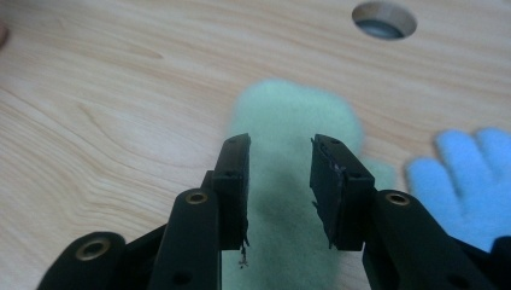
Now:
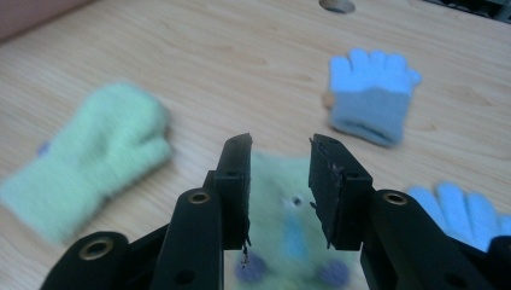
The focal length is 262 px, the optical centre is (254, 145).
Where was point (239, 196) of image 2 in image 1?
on the gripper
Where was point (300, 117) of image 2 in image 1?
out of view
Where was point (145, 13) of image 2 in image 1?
[53, 92]
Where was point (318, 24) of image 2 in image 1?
[363, 71]
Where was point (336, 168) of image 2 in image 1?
on the gripper
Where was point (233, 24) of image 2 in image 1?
[211, 95]
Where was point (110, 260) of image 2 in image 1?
on the gripper
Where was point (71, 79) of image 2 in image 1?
out of view
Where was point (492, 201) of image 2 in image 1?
out of view
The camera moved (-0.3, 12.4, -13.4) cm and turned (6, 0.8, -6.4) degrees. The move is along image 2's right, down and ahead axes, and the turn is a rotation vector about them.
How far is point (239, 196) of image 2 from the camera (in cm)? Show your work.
Match in image 1: it moves with the camera, so can't triangulate
Depth ≈ 7.5 cm
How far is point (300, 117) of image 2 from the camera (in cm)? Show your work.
Match in image 1: out of view, so can't triangulate
Depth ≈ 22.6 cm
